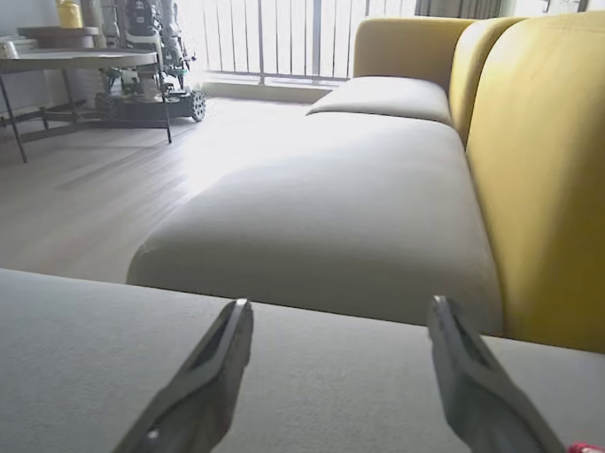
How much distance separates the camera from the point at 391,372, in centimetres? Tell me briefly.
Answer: Looking through the camera, the point at 391,372 is about 36.8cm away.
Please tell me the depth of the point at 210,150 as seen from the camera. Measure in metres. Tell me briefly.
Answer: From the lens, the point at 210,150 is about 2.307m away.
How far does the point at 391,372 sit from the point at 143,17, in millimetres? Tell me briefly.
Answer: The straight-line distance between the point at 143,17 and the point at 391,372 is 2746mm.
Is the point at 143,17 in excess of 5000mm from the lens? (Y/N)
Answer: N
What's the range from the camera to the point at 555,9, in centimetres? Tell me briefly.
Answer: The range from the camera to the point at 555,9 is 160.2cm.
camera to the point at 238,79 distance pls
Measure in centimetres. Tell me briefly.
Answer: Relative to the camera, the point at 238,79 sits at a depth of 363.9cm.
